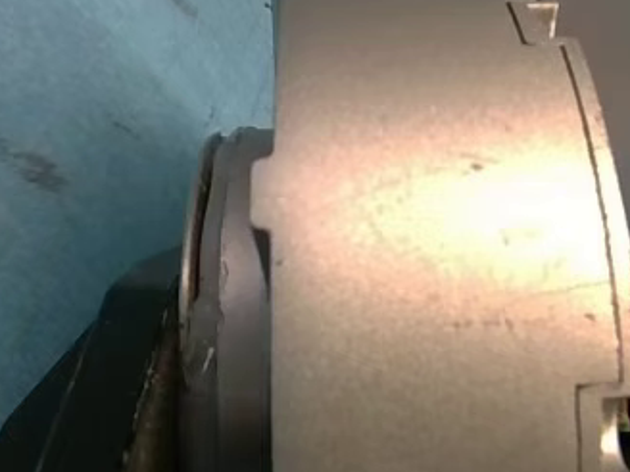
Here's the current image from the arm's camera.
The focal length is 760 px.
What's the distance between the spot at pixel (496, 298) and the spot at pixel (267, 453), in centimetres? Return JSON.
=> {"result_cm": 2.7}
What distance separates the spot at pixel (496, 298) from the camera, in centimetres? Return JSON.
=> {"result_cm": 6.5}
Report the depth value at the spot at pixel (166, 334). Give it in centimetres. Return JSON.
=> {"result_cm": 7.8}
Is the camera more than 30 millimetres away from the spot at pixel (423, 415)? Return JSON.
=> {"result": true}
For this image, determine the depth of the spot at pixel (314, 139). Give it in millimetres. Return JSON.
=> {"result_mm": 72}
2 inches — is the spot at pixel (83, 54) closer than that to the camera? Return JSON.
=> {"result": false}
